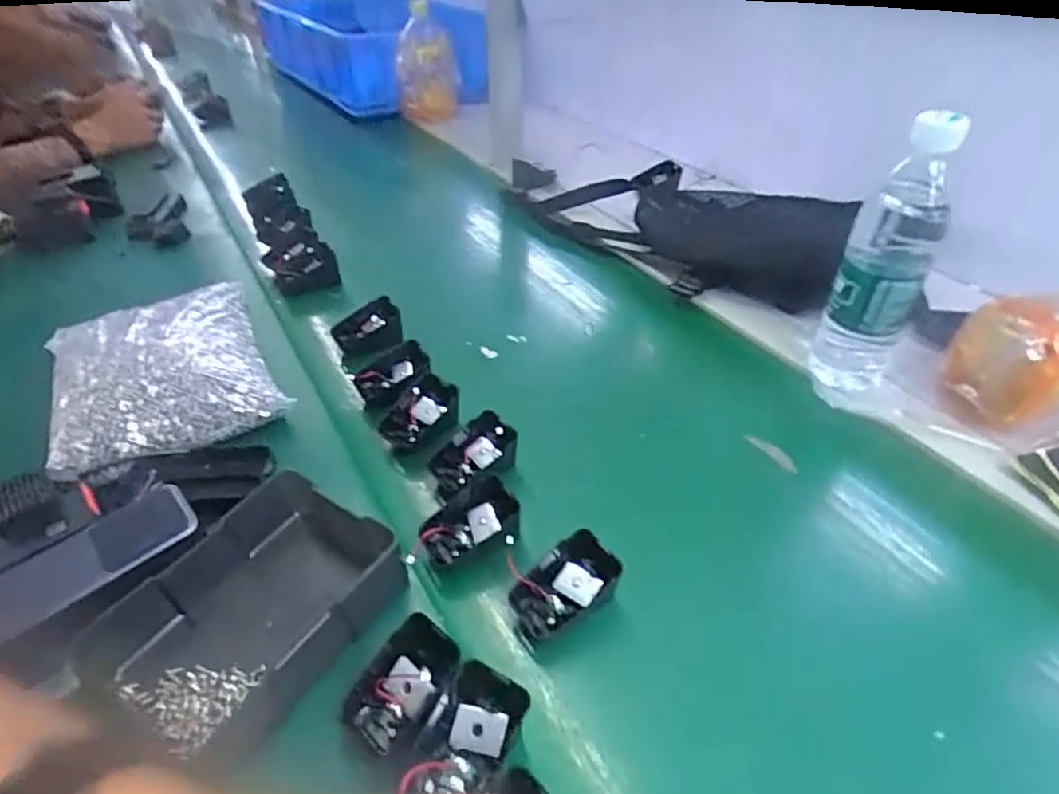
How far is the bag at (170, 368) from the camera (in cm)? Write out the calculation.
Edges: (44, 467), (295, 399)
Physical span ≈ 23.8 cm
Span in the image = √((295 - 44)² + (467 - 399)²) = 260 px
Focal length ≈ 620 px
Distance from the camera = focal length × physical span / span in the image = 620 × 23.8 / 260 = 56.8 cm
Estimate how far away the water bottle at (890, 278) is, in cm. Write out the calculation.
Edges: (946, 110), (829, 403)
Physical span ≈ 25.6 cm
Span in the image = √((946 - 829)² + (403 - 110)²) = 315 px
Distance from the camera = focal length × physical span / span in the image = 620 × 25.6 / 315 = 50.4 cm
